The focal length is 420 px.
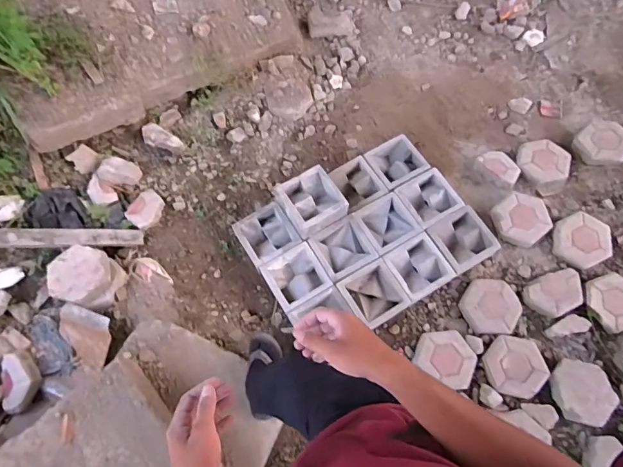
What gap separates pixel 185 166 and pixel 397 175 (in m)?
0.894

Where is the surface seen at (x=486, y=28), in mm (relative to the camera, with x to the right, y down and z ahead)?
(858, -1004, 2057)

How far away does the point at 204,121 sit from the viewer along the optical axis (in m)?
1.819

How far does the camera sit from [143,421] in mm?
1173

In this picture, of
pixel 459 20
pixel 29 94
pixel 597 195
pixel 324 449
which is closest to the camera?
pixel 324 449

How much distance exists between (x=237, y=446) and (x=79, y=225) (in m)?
1.019

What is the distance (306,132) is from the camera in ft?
6.125

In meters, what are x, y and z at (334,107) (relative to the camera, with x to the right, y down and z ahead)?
(0.106, -0.579, 1.913)

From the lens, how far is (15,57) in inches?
52.28

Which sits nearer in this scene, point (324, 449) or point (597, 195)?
point (324, 449)

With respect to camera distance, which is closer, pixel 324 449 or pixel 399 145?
pixel 324 449

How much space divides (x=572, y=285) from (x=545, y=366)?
32.7 centimetres

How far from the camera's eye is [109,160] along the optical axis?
1.689 m

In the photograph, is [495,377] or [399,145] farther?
[399,145]

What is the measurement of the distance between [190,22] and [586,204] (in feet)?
5.759

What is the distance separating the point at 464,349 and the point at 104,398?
117.8cm

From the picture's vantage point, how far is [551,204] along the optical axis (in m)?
1.724

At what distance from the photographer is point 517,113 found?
75.22 inches

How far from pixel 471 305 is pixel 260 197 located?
938mm

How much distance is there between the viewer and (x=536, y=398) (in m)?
1.493

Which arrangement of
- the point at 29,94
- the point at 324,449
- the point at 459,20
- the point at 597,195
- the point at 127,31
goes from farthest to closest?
the point at 459,20 → the point at 597,195 → the point at 127,31 → the point at 29,94 → the point at 324,449

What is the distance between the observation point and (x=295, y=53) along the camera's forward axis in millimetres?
1904

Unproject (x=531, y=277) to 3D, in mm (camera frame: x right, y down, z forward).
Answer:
(848, 170, 1624)
